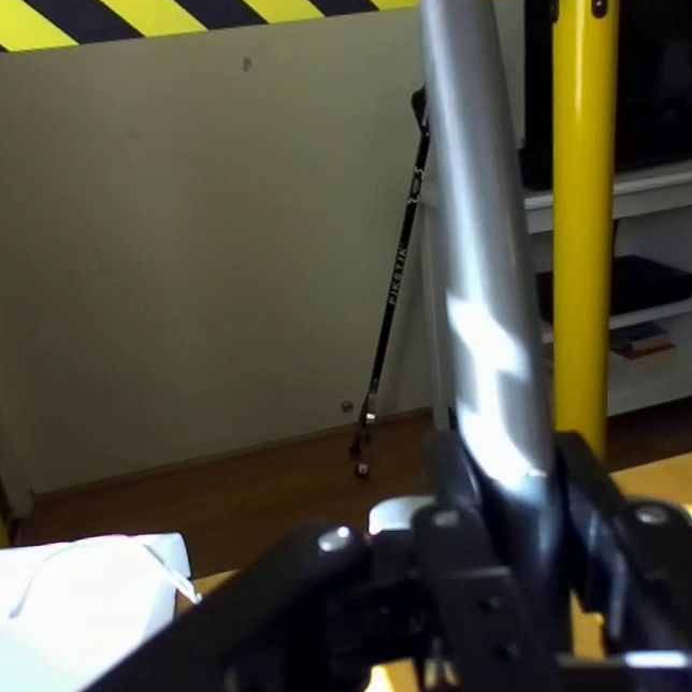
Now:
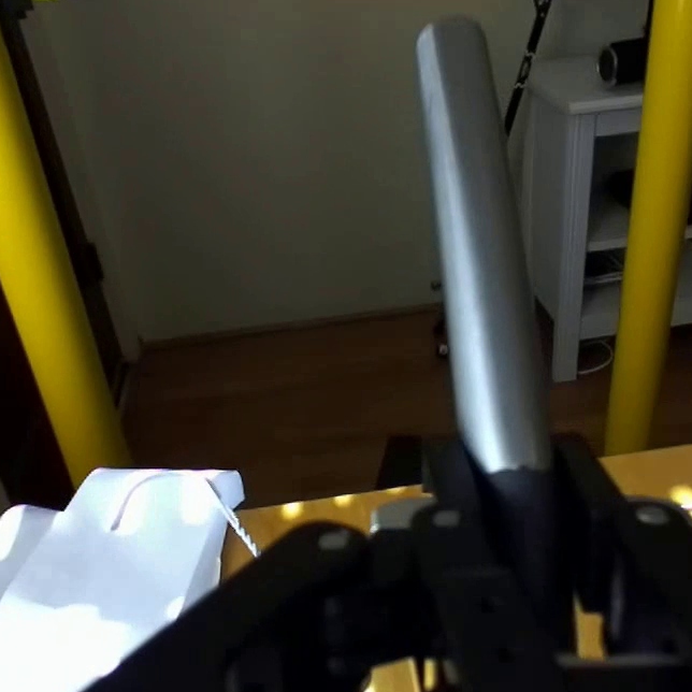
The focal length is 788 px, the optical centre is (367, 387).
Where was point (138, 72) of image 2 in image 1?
[23, 210]
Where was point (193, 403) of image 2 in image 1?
hidden
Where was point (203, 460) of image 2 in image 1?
hidden
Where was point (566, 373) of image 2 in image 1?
hidden
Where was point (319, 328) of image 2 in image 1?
[230, 461]
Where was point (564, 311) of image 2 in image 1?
hidden
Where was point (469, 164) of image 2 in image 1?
moved
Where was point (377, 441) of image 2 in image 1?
hidden
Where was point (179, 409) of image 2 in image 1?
hidden
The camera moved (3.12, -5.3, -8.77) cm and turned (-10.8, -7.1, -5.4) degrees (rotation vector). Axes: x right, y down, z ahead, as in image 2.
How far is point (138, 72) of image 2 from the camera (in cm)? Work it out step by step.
In image 1: (23, 210)
Lens distortion: small
With the camera's turn undone = (23, 210) rotated by (10.8, 7.1, 5.4) degrees = (141, 29)
Disparity in y = 29 - 72 = -43 px
Pixels from centre = 29 - 387 = -358 px
Depth = (focal length × move down - pixels from centre × move ahead) / disparity = (788 × (-5.3) - (-358) × (-8.77)) / (-43) = (-4176.4 - 3139.66) / (-43) = -7316.06 / (-43) = 170.1 cm
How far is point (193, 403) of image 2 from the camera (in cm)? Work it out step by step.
In image 1: hidden, so can't triangulate
Depth ≈ 189.9 cm
